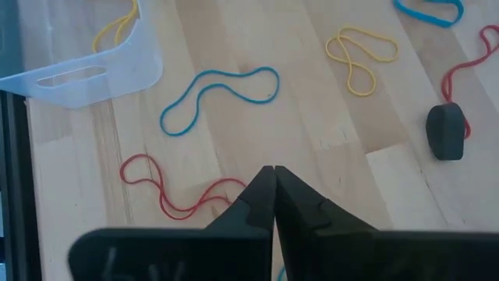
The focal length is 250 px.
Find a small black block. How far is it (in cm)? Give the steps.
Location: (446, 116)
Opposite edges: (445, 104), (445, 159)
Apparent span = 159 - 104 = 55 px
Actual span ≈ 5.1 cm
Depth = focal length * actual span / apparent span = 250 * 5.1 / 55 = 23.2 cm
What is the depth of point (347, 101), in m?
0.259
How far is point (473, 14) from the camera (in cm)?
27.7
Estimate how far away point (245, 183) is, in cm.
24.4
